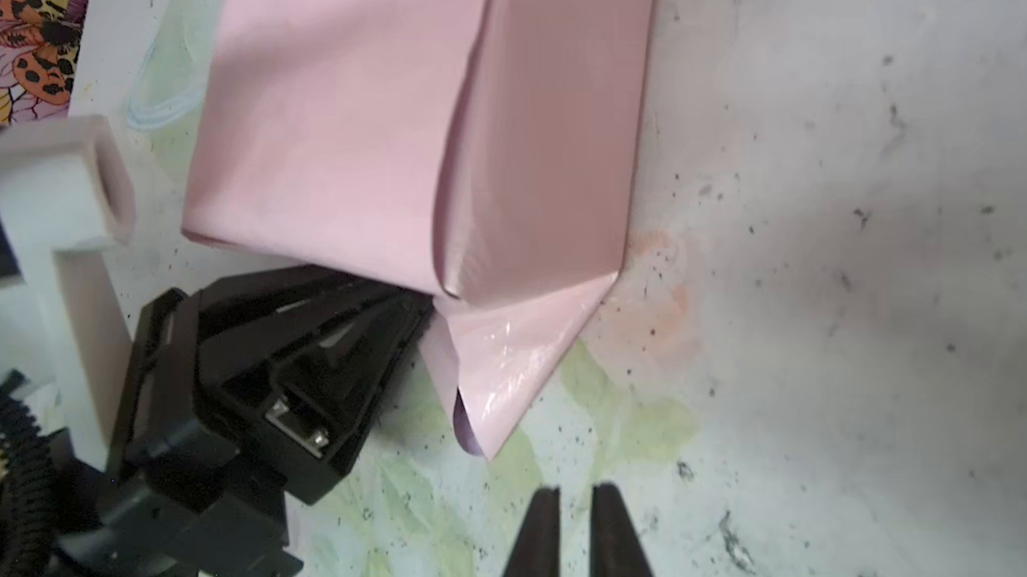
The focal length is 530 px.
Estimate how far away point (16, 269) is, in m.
0.134
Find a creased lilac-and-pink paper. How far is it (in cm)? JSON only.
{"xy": [417, 147], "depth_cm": 12.0}
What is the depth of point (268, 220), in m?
0.147
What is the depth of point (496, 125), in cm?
12.2
